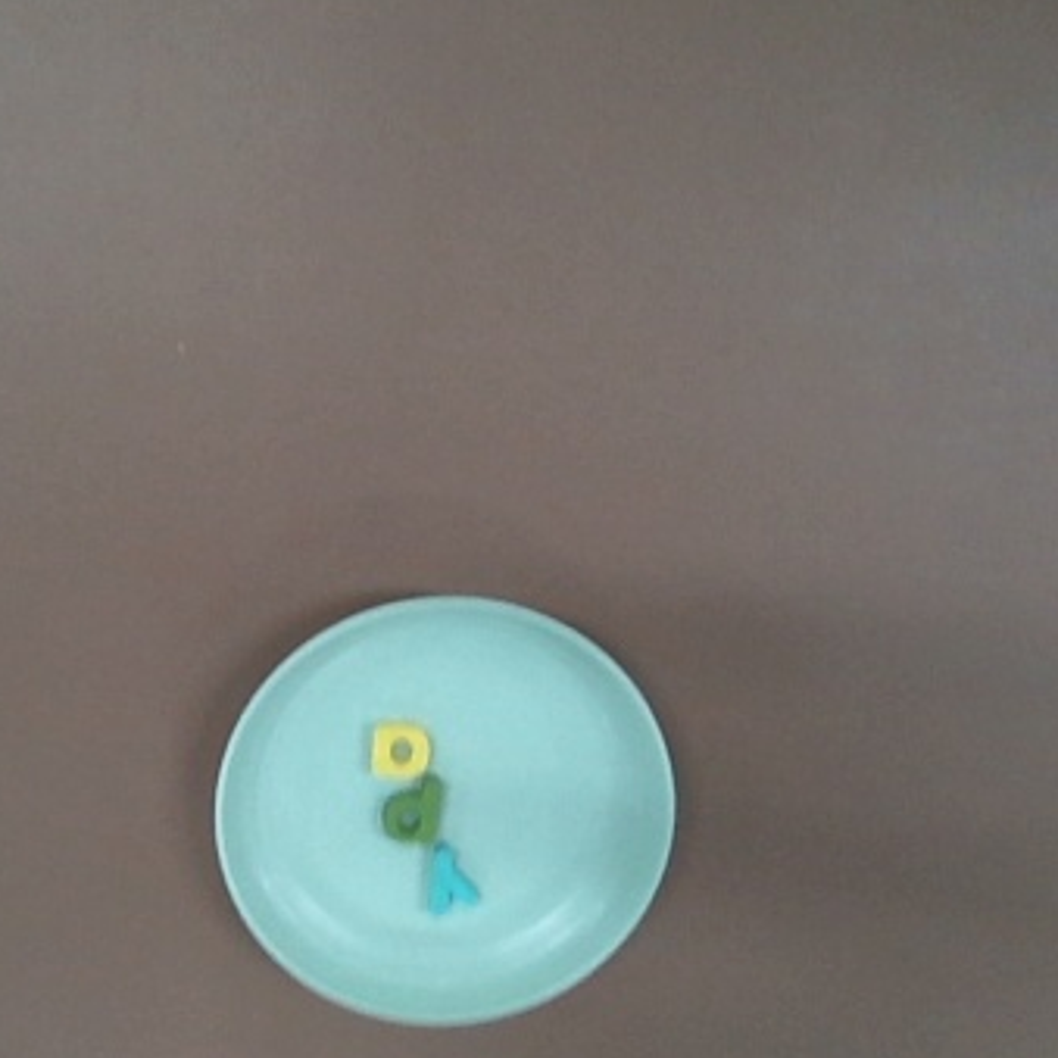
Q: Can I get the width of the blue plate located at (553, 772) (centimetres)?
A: 19.7 centimetres
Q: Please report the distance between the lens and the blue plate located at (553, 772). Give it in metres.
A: 0.537 metres
